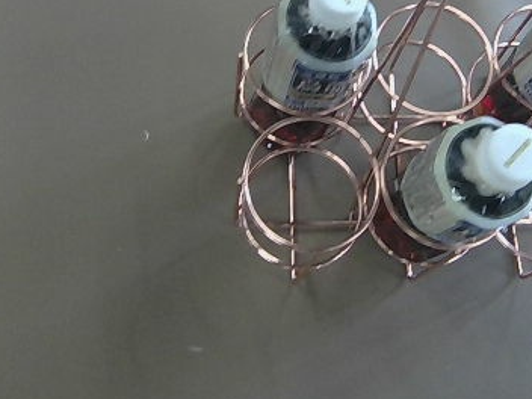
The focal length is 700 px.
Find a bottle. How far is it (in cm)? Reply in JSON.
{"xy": [325, 40], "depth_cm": 39.8}
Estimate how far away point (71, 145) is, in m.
0.534
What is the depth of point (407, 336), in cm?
51.4
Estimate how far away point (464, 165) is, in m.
0.396
